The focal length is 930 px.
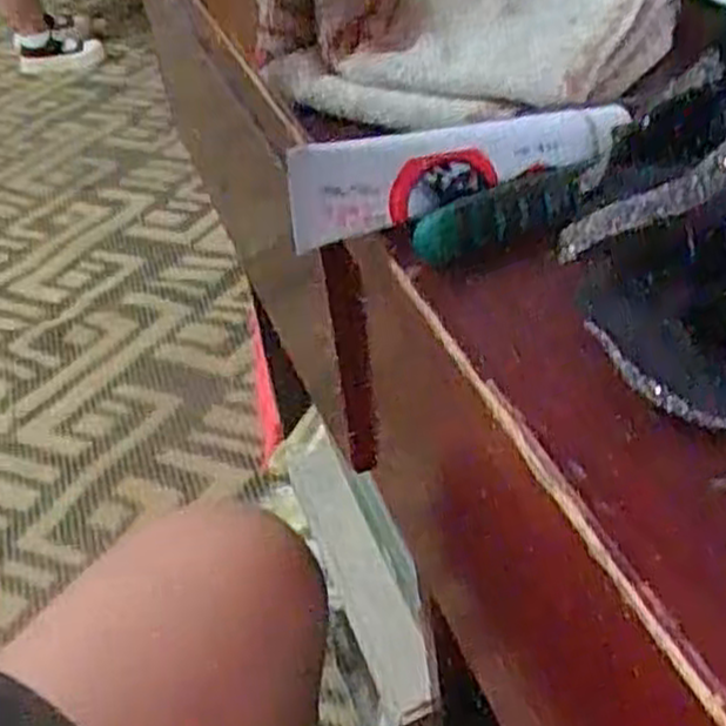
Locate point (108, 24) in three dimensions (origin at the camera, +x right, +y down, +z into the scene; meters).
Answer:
(-0.713, -0.953, 2.708)

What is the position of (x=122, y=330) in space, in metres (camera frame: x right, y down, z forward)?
(-0.407, -0.054, 1.619)

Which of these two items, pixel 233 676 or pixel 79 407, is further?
pixel 79 407

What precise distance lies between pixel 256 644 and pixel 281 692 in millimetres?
30

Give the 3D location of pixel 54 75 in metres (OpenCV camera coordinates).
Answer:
(-0.776, -0.725, 2.436)

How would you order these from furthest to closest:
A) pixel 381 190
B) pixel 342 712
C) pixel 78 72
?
pixel 78 72, pixel 342 712, pixel 381 190

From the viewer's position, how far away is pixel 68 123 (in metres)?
2.266

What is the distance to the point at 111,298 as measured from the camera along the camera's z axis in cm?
169.4

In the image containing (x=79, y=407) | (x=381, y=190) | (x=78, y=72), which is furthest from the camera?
(x=78, y=72)

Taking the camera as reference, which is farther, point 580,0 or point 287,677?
point 287,677

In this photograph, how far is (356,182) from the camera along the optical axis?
302mm

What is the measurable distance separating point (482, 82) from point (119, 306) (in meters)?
1.385

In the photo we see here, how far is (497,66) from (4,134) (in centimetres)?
220.4

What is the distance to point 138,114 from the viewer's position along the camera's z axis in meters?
2.264

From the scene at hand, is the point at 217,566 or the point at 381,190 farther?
the point at 217,566

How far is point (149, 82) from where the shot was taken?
7.663 ft

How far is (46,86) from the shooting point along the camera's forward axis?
2461 millimetres

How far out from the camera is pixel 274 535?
457 mm

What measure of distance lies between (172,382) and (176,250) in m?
0.414

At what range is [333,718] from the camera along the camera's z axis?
3.337ft

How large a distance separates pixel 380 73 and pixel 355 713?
813 mm

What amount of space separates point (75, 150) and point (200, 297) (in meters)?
0.714

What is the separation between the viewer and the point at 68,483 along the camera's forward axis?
4.414 feet
